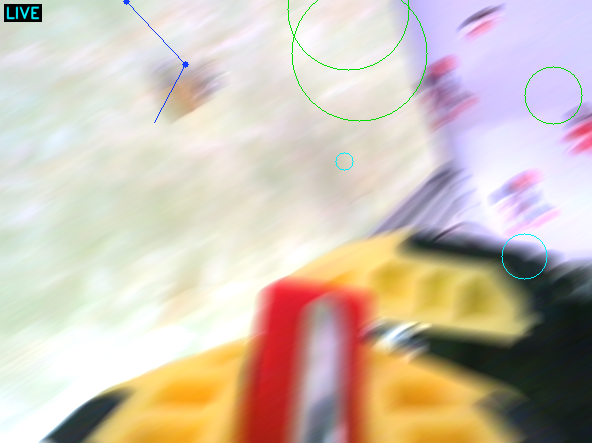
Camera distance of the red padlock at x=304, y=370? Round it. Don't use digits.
six centimetres
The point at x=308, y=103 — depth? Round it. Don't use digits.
forty centimetres
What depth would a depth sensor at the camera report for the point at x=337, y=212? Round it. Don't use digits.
forty-two centimetres
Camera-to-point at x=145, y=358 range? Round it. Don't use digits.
twenty-five centimetres
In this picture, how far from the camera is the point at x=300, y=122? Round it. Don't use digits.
thirty-nine centimetres
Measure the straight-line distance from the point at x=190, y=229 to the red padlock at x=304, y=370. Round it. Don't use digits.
twenty-five centimetres
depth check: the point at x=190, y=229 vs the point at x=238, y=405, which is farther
the point at x=190, y=229
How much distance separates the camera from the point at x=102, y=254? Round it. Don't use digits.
twenty-four centimetres
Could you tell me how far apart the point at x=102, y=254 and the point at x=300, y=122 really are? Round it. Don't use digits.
twenty-four centimetres
